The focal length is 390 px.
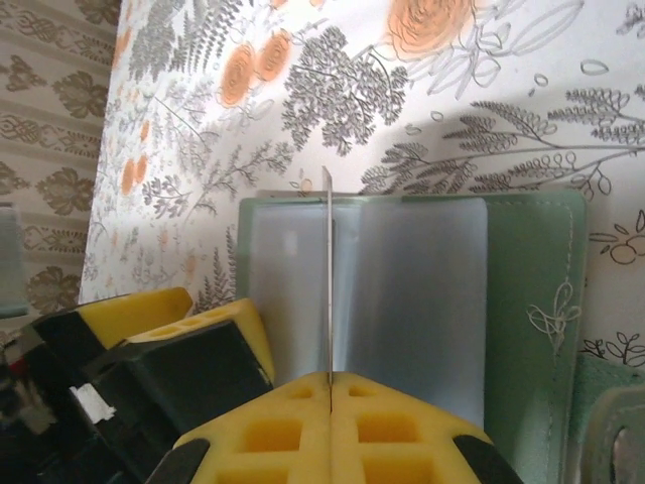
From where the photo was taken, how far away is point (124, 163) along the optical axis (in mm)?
425

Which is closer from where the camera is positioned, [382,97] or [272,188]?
[382,97]

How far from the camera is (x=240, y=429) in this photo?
0.067 metres

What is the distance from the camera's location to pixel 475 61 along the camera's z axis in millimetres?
131

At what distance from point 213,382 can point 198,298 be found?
0.127 m

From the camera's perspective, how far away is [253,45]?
0.802ft

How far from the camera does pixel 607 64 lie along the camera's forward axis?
0.338 feet

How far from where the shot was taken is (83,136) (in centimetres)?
56.6

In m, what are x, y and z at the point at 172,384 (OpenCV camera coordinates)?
(-0.051, 0.047, 0.130)

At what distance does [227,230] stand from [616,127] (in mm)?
197

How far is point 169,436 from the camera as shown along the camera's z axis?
13.1cm

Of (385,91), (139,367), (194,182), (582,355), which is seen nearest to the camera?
(582,355)

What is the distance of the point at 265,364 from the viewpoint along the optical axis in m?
0.160

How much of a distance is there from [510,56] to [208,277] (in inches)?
7.99

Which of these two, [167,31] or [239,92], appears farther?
[167,31]

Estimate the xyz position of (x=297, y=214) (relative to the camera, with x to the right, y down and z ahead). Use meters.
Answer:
(-0.013, -0.013, 0.183)

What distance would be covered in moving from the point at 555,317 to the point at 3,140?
643mm
